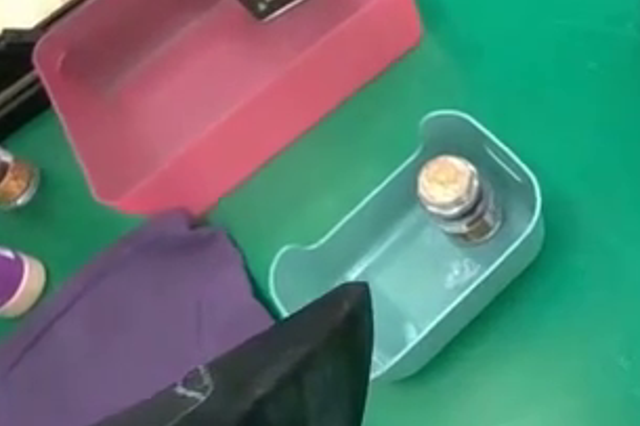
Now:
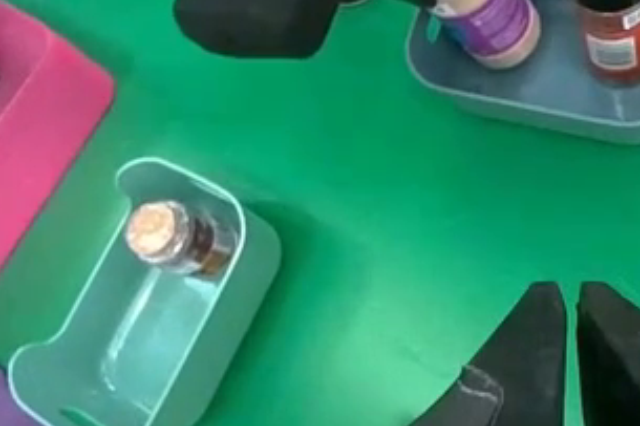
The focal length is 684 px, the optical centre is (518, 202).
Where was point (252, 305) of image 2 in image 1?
[501, 285]
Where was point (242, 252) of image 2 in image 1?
[525, 236]
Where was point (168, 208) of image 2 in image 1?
[466, 167]
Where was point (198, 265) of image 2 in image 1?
[465, 229]
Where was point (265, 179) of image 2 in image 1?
[544, 169]
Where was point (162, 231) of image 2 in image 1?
[453, 187]
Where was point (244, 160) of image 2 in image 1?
[526, 143]
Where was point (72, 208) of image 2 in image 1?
[348, 131]
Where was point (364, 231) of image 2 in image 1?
[627, 254]
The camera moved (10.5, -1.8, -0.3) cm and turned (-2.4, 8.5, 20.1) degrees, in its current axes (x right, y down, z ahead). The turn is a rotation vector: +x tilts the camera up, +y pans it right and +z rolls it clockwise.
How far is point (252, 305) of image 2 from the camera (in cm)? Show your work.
Same point in image 1: (501, 285)
Lens distortion: small
With the camera's turn undone = (501, 285) rotated by (2.4, -8.5, -20.1) degrees = (426, 276)
Shift in x = 426 - 252 = 174 px
Pixels from centre = 426 - 518 = -92 px
Depth = (focal length * move right - pixels from centre * move ahead) / shift = (684 * 10.5 - (-92) * (-0.3)) / 174 = (7182 - 27.6) / 174 = 7154.4 / 174 = 41.1 cm
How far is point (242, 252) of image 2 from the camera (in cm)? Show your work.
Same point in image 1: (525, 236)
Lens distortion: small
With the camera's turn undone = (525, 236) rotated by (2.4, -8.5, -20.1) degrees = (431, 221)
Shift in x = 431 - 242 = 189 px
Pixels from centre = 431 - 518 = -87 px
Depth = (focal length * move right - pixels from centre * move ahead) / shift = (684 * 10.5 - (-87) * (-0.3)) / 189 = (7182 - 26.1) / 189 = 7155.9 / 189 = 37.9 cm
